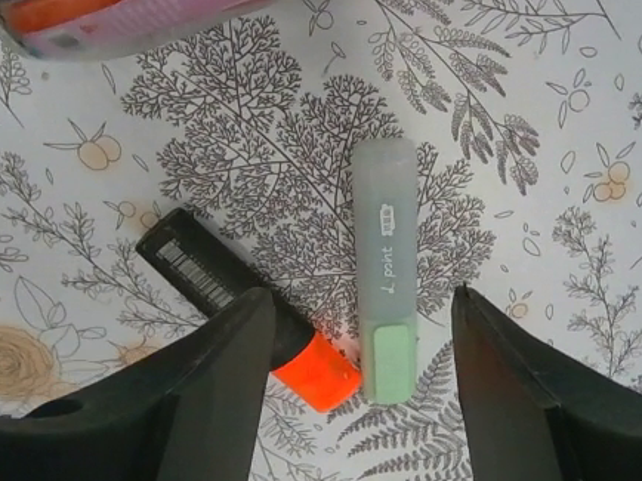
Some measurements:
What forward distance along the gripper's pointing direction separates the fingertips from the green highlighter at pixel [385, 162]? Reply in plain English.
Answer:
I'd say 6.6 cm.
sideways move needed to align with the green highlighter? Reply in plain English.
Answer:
About 0.8 cm right.
